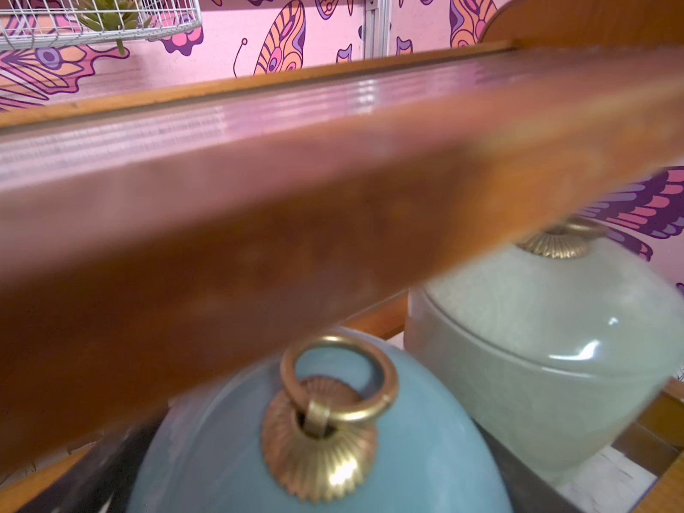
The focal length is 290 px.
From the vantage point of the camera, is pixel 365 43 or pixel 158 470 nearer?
pixel 158 470

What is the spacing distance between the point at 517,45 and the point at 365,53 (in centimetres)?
52.6

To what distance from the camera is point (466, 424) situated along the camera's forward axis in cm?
7.3

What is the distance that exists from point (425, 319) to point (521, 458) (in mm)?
53

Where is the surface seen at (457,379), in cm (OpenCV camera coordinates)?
(3.8, 3.9, 10.4)

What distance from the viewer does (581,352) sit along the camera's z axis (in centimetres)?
8.5

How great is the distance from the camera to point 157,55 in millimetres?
333

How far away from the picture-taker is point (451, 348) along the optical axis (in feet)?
0.331

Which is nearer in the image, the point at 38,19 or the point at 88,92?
the point at 38,19

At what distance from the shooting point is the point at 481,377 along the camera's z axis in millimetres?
97

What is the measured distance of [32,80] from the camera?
0.846ft

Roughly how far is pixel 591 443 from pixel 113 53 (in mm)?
490

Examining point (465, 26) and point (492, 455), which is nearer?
point (492, 455)

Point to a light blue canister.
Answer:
[415, 444]

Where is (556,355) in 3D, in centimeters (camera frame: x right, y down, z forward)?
(5.6, 2.4, 8.5)

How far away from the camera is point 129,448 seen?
65mm

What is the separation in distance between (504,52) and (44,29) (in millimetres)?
417

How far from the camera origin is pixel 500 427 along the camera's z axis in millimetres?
102

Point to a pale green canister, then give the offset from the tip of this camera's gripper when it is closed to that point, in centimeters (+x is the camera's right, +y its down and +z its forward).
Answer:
(549, 334), offset (7.0, -2.9, -0.7)
